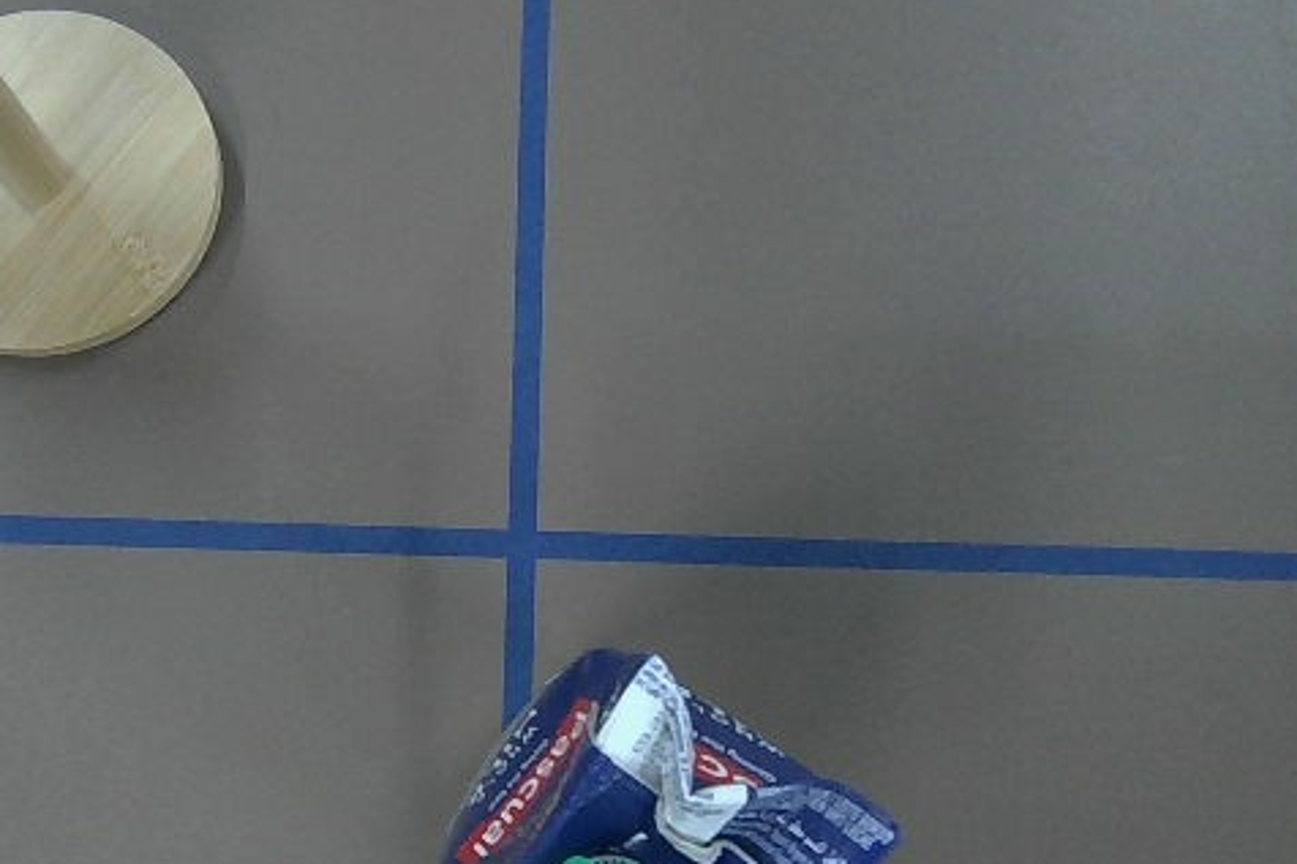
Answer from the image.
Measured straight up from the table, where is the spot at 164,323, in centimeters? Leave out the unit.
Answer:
0.0
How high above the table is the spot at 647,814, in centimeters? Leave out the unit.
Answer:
18.7
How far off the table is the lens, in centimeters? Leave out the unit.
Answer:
42.9
